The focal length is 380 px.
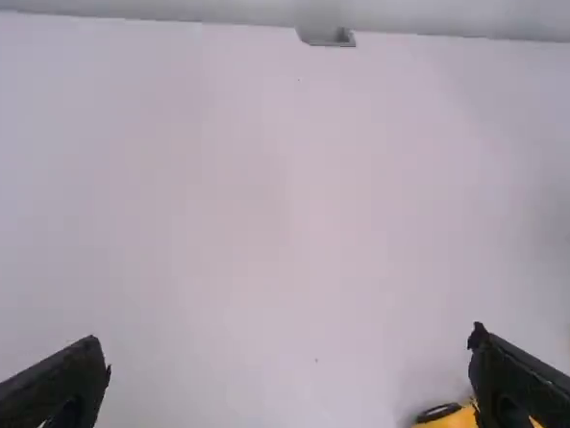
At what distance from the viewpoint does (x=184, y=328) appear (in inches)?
8.95

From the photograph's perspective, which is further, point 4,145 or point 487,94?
point 487,94

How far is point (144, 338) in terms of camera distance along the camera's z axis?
0.722 ft

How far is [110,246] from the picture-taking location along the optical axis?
0.801 ft

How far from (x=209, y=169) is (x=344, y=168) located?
11.5 cm

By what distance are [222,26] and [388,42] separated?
197 millimetres

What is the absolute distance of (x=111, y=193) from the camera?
0.265m

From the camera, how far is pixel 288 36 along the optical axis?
0.413 meters

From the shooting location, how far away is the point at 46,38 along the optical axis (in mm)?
332

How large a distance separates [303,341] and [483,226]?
0.641 feet

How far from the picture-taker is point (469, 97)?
0.422 m

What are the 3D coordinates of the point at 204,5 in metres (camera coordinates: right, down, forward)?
(-0.086, -0.223, 0.402)

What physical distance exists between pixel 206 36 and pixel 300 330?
0.305m

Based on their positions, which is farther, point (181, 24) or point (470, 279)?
point (181, 24)

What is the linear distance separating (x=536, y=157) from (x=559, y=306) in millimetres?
169

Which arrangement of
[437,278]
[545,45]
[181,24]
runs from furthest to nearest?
[545,45], [181,24], [437,278]

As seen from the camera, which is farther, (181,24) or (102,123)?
(181,24)

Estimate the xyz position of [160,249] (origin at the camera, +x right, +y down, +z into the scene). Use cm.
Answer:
(-8.4, 2.4, 25.1)

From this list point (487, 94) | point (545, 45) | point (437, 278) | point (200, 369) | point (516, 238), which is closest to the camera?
point (200, 369)

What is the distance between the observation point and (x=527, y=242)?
12.73 inches

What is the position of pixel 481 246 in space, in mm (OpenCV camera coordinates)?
(164, 27, 310)

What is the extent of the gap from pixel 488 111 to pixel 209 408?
408 mm

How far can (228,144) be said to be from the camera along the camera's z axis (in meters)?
0.311
